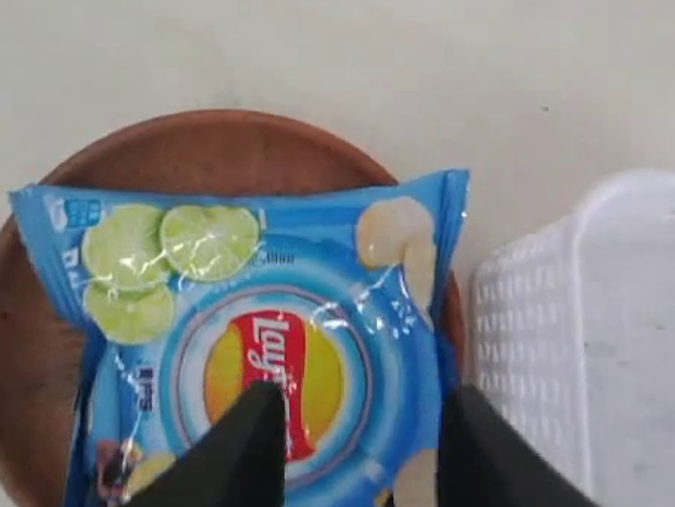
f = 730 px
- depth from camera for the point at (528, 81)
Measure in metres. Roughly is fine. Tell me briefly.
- 0.27 m.
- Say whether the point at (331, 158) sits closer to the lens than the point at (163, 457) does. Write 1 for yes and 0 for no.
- 0
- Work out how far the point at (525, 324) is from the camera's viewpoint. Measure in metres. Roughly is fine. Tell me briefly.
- Somewhere near 0.21 m.
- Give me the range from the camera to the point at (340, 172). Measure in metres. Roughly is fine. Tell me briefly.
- Maybe 0.24 m.
